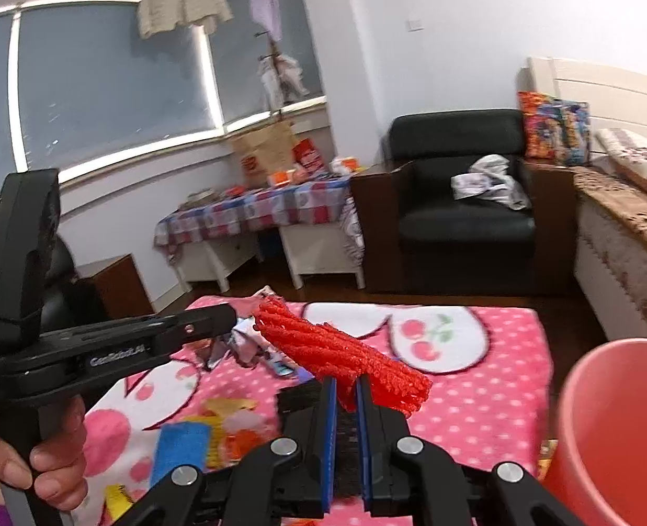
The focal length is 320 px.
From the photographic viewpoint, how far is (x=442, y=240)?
46.76 inches

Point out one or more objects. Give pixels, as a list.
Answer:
- red foam net [344,355]
- black foam net [297,399]
- blue foam net [182,446]

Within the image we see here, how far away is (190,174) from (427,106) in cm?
162.8

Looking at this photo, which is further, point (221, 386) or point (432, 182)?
point (432, 182)

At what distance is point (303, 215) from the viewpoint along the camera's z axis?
1464 mm

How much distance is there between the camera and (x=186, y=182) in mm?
2104

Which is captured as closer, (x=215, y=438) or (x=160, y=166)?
(x=215, y=438)

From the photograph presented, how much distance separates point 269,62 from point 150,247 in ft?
4.380

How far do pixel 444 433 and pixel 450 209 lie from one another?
1.153 metres

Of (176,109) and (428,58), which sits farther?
(176,109)

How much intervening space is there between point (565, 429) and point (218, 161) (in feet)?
8.579

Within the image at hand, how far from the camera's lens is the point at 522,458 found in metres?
0.169

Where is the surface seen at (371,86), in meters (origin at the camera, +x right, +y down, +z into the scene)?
(0.251, -1.025, 1.647)

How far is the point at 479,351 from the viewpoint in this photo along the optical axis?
11.59 inches

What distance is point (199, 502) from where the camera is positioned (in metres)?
0.057

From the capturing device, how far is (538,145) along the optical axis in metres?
1.208

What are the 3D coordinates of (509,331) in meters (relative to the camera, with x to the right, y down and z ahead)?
(0.201, 0.069, 0.302)

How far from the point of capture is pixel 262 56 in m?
1.592
